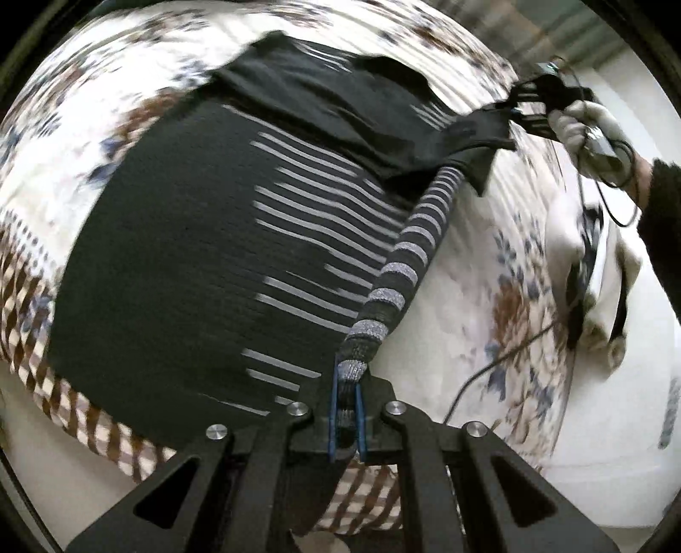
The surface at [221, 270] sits 22.6 cm from the camera.
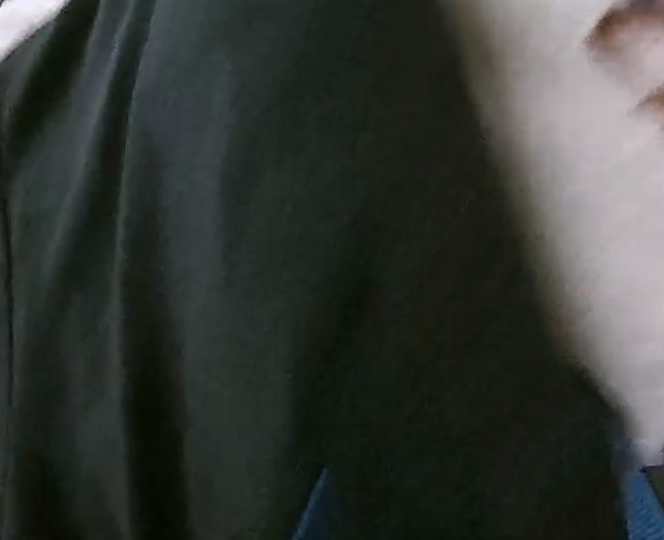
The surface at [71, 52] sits 23.4 cm from the camera.
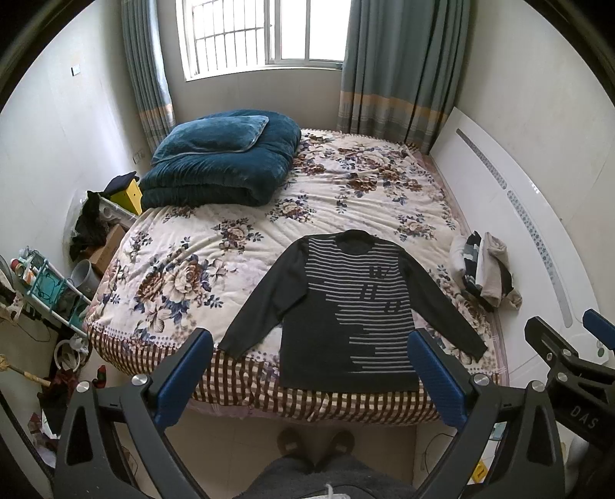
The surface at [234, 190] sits 102.8 cm from the camera.
